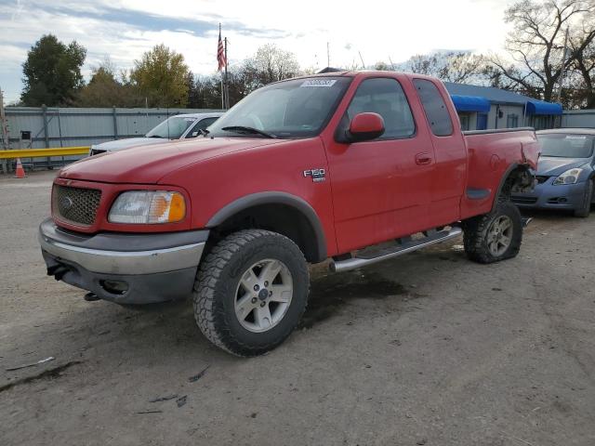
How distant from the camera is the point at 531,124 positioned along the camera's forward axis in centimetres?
3506

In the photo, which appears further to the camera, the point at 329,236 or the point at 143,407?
the point at 329,236

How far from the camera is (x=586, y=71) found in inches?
1970

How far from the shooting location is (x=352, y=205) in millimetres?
3863

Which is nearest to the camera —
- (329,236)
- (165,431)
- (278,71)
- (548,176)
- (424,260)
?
(165,431)

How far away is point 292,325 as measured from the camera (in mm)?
3592

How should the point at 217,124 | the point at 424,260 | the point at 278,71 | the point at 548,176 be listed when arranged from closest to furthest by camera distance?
the point at 217,124 → the point at 424,260 → the point at 548,176 → the point at 278,71

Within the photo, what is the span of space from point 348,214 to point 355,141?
0.56 m

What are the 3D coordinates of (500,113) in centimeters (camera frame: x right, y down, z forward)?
(1233, -663, 2983)

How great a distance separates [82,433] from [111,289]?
0.84 meters

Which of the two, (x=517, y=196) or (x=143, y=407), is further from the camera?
(x=517, y=196)

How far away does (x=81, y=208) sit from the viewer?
3297mm

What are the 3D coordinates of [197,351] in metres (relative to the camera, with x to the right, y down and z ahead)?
(-0.73, 0.94, 3.58)

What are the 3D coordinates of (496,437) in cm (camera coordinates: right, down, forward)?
(104, 112, 257)

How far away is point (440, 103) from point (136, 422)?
12.9 feet

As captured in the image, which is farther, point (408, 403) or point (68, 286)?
point (68, 286)

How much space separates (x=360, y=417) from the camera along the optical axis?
9.00ft

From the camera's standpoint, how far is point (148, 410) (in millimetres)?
2840

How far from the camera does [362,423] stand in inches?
106

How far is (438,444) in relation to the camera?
252 cm

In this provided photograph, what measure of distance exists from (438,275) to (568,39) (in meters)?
54.3

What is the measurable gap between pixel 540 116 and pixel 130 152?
39.9 metres

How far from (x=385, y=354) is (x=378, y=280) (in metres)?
1.74
